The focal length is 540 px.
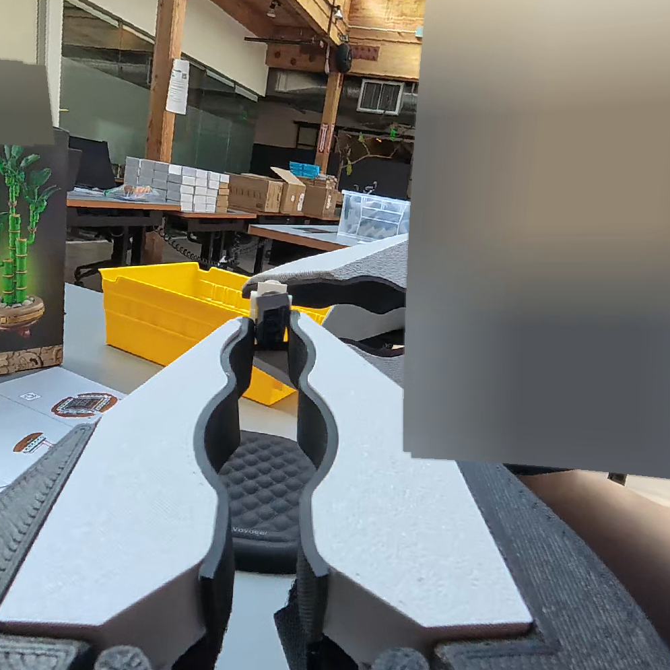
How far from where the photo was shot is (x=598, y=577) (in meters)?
0.072

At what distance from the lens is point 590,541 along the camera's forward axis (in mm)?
307

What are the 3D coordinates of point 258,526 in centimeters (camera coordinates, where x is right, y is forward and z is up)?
(-5.8, 37.5, -13.7)

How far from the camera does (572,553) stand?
0.075 meters

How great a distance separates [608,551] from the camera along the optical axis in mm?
307

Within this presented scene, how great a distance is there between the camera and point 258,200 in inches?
180.62

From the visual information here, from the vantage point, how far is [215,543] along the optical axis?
7.1 cm

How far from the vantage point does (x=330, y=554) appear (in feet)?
0.233

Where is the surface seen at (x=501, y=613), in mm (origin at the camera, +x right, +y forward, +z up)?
(19, 66, -34)

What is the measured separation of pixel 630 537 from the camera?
31.1 centimetres

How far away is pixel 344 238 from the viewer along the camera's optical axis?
2197 mm

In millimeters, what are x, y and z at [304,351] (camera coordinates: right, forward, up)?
(-8, 119, -4)
